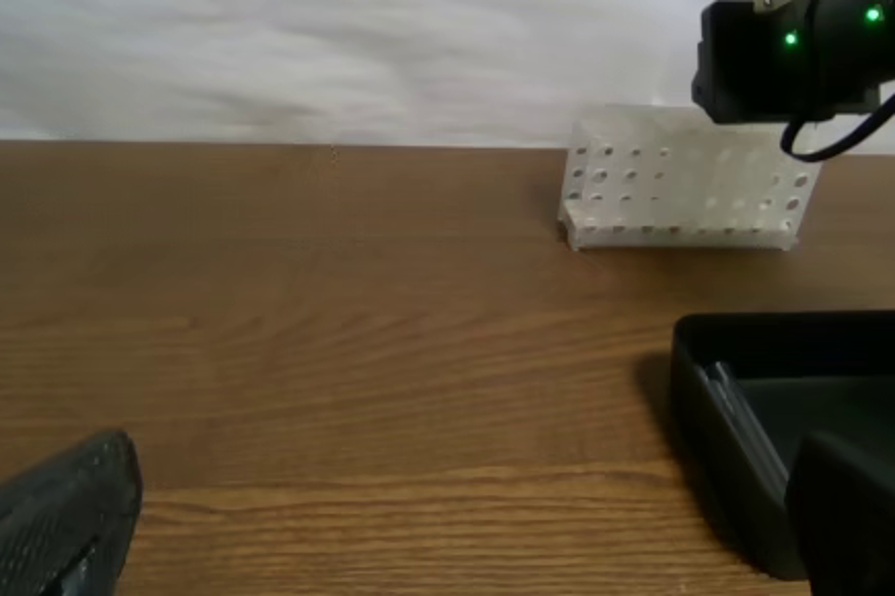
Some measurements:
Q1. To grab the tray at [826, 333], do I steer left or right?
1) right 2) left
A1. 1)

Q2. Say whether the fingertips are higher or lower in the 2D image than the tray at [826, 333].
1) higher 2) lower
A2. 2)

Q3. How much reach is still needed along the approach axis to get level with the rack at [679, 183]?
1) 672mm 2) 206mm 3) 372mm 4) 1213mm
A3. 3)

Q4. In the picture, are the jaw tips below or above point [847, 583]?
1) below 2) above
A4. 2)

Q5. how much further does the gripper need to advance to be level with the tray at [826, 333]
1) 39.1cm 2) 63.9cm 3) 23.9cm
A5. 3)

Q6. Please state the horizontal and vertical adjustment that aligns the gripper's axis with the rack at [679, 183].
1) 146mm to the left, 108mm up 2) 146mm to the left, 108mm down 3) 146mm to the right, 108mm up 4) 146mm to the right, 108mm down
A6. 4)

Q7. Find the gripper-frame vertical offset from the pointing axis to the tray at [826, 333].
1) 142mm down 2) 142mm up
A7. 1)

